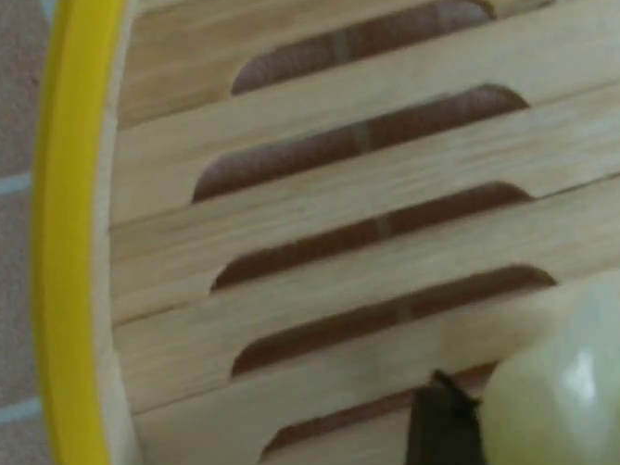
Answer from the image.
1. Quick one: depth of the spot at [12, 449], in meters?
0.155 m
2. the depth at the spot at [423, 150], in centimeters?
14.3 cm
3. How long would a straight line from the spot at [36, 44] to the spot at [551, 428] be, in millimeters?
112 mm
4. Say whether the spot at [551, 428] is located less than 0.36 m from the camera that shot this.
yes
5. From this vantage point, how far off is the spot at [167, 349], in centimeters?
14.1 cm
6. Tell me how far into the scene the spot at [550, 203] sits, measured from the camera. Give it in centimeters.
14.7 cm
